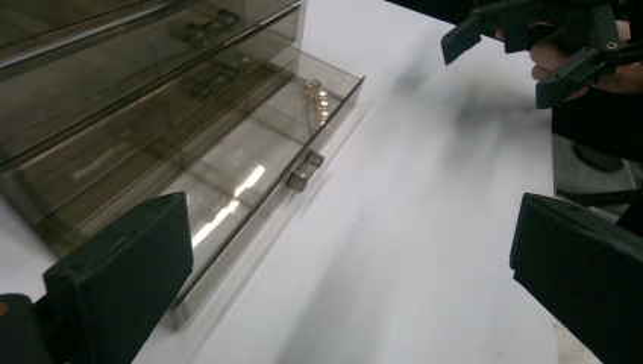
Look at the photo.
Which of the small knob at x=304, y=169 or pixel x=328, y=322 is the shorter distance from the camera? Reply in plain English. The small knob at x=304, y=169 and pixel x=328, y=322 differ in depth, and the closer of them is pixel x=328, y=322.
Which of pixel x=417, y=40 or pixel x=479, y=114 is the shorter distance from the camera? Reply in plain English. Pixel x=417, y=40 and pixel x=479, y=114 differ in depth, and the closer of them is pixel x=479, y=114.
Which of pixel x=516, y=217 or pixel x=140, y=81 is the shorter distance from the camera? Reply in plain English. Pixel x=516, y=217 and pixel x=140, y=81 differ in depth, and the closer of them is pixel x=140, y=81.
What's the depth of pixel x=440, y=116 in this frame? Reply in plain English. Pixel x=440, y=116 sits 12.4 inches from the camera.
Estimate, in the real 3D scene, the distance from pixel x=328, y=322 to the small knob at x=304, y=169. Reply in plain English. In the real scene, pixel x=328, y=322 and the small knob at x=304, y=169 are separated by 3.7 inches, point to point.
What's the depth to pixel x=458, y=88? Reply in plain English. Seen from the camera, pixel x=458, y=88 lies at a depth of 14.0 inches.
